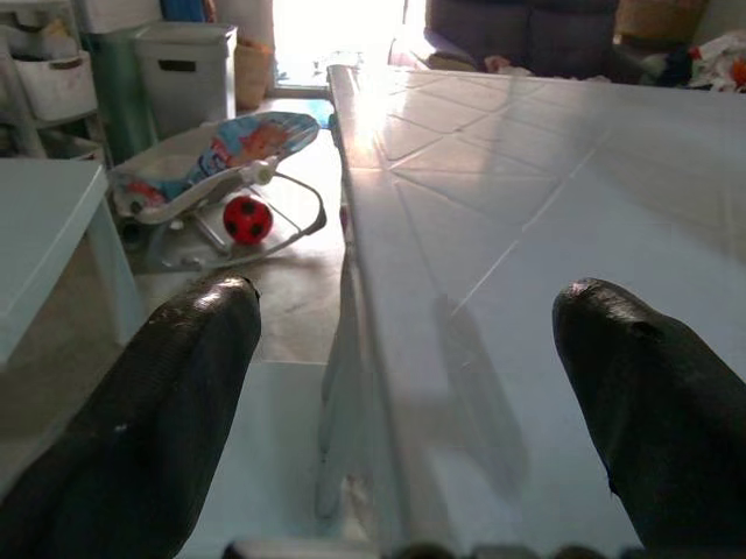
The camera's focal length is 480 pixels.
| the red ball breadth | 0.14m. |
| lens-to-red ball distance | 1.35m. |
